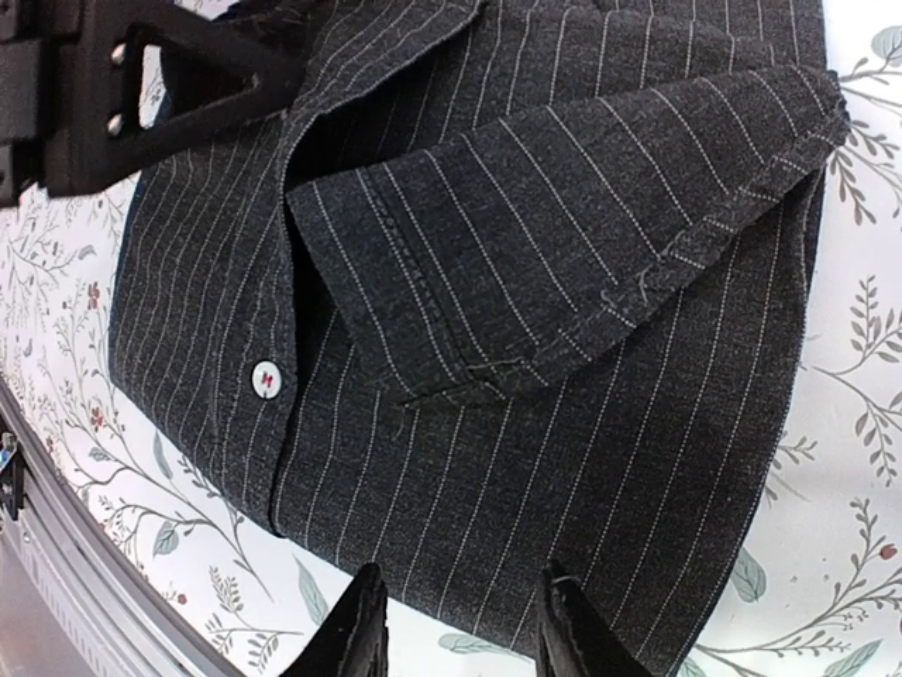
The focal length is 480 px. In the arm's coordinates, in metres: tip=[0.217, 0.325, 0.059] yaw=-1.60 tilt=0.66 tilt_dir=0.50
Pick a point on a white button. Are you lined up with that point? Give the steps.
White button: at (262, 378)
Spot straight below the gripper: (505, 536)
Offset right in the image ≈ -0.075 m
Offset up in the image ≈ 0.047 m
Image right, in the arm's axes = (cos(yaw), sin(yaw)) = (cos(-1.60), sin(-1.60)) = (-0.029, -1.000)
Image up, in the arm's axes = (-sin(yaw), cos(yaw)) = (1.000, -0.029)
Move = offset right × image right + offset up × image up = -0.075 × (-0.029, -1.000) + 0.047 × (1.000, -0.029) = (0.049, 0.074) m
New position = tip + move = (0.217, 0.325) + (0.049, 0.074) = (0.266, 0.399) m
Distance to move = √(0.049² + 0.074²) = 0.089 m
Lined up (within 0.02 m)? 0.089 ≥ 0.02, so no
